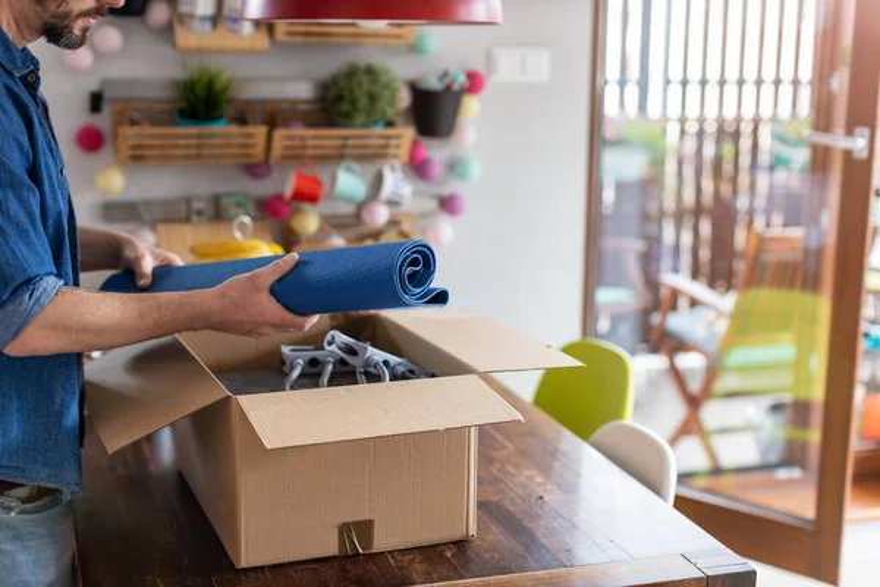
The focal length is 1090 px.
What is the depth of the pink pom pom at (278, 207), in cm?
308.1
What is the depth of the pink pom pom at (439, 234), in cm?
327.9
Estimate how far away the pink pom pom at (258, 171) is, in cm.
308.8
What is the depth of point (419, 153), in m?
3.215
